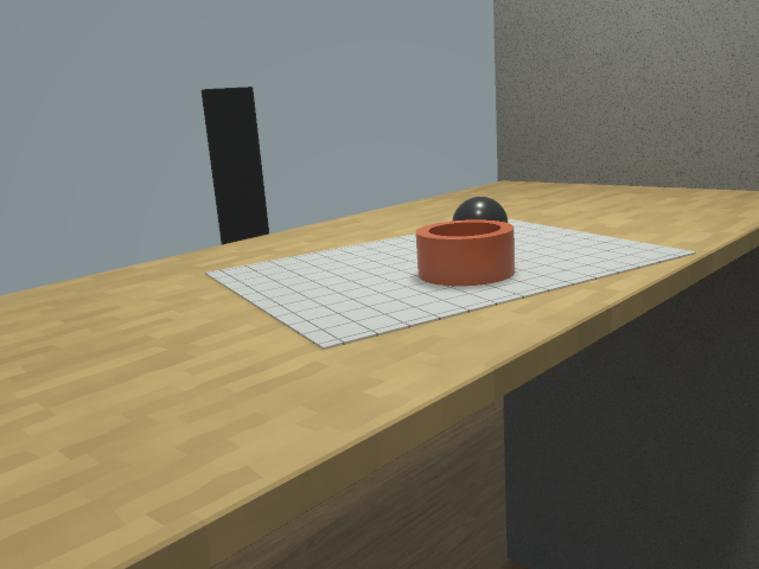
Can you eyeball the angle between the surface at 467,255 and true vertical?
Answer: 0°
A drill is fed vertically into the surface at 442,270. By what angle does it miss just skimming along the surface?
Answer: 0°
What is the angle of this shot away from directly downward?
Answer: 75°
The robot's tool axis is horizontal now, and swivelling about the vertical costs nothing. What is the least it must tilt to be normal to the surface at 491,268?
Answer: 0°
